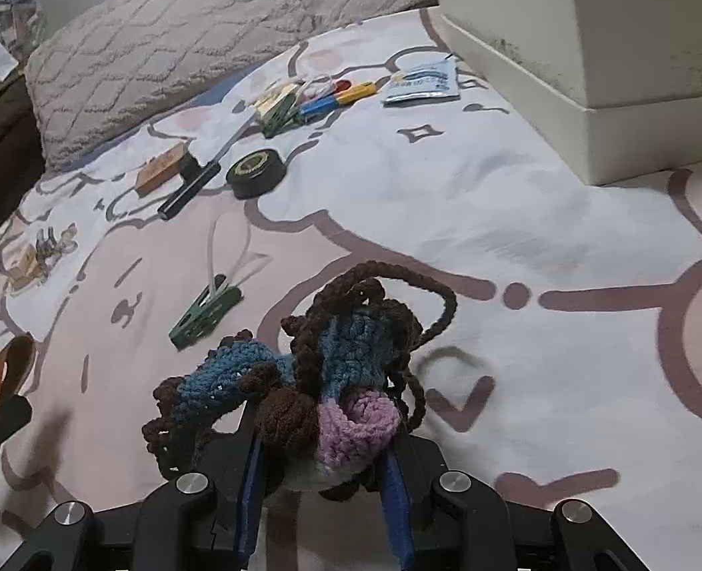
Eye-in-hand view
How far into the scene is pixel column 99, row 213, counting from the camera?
The camera sees pixel column 99, row 213 at a depth of 463 millimeters.
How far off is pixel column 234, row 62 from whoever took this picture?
The z-distance from the camera to pixel column 234, row 62 is 665 millimeters.
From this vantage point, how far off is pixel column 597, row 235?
Pixel column 597, row 235 sits 172 millimeters from the camera.
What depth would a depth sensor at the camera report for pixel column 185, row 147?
Pixel column 185, row 147 sits 465 millimeters from the camera.
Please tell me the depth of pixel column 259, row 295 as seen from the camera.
Along the camera's viewing axis, pixel column 259, row 295 is 232 millimeters out.
